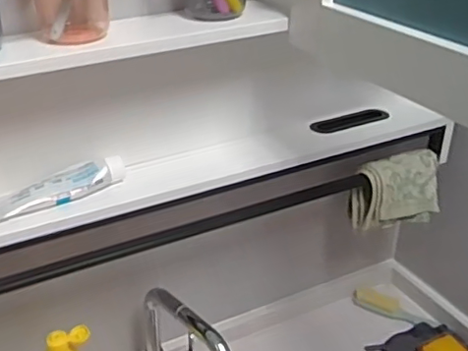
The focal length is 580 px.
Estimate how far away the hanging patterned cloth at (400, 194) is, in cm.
90.0
